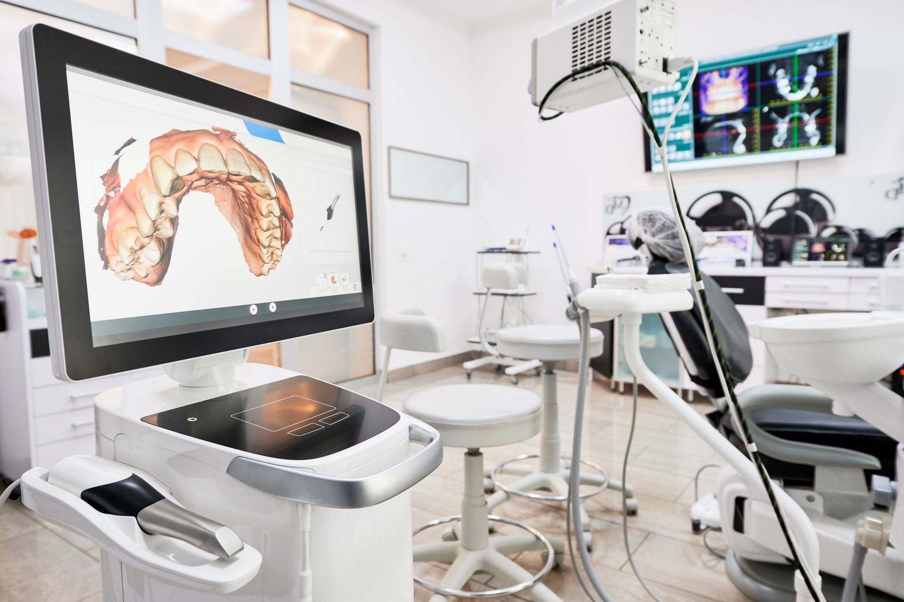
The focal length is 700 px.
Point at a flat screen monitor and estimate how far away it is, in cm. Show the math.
Location: (184, 213)
Edge pixels: (30, 123), (372, 313)
Apparent size = √((372 − 30)² + (313 − 123)²) = 391 px
Actual size ≈ 53.9 cm
Distance from the camera = focal length × actual size ÷ apparent size = 700 × 53.9 ÷ 391 = 96.5 cm
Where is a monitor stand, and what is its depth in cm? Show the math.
Location: (207, 369)
Edge pixels: (169, 376), (247, 358)
Apparent size = √((247 − 169)² + (376 − 358)²) = 80 px
Actual size ≈ 12.3 cm
Distance from the camera = focal length × actual size ÷ apparent size = 700 × 12.3 ÷ 80 = 107.6 cm
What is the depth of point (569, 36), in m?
1.317
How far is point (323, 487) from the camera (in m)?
0.839
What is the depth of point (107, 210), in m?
0.878
